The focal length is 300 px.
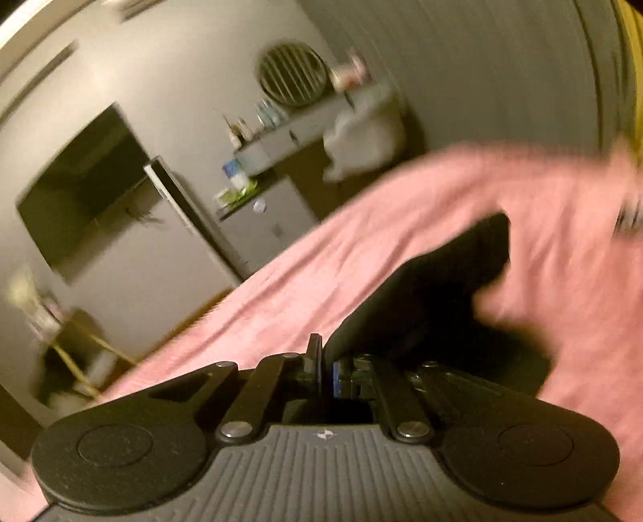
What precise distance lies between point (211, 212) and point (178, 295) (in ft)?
1.97

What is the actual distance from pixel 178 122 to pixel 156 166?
1.112ft

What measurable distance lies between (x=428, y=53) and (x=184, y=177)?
1.41 metres

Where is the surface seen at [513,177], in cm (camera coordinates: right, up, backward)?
(30.9, 15.5, -39.8)

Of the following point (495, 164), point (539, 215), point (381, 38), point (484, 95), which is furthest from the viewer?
point (381, 38)

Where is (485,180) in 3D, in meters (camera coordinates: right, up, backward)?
(0.271, 0.155, -0.433)

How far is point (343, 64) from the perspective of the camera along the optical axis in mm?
1587

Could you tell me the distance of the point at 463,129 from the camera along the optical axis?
1150 millimetres

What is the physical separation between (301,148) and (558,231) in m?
1.31

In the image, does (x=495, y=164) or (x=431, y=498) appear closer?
(x=431, y=498)

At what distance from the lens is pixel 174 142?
1429 millimetres

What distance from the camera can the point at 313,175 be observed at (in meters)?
1.48

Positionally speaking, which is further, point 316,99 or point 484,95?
point 316,99

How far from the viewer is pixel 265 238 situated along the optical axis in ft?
4.71

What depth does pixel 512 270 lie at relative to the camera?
10.57 inches

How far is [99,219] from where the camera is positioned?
4.564 ft

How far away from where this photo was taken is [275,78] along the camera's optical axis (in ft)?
4.92

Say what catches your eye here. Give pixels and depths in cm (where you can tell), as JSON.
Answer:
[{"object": "pink bed", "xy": [281, 297], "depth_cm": 46.0}, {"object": "dark screen", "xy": [84, 189], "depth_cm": 129.5}, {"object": "black pants", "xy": [434, 289]}]
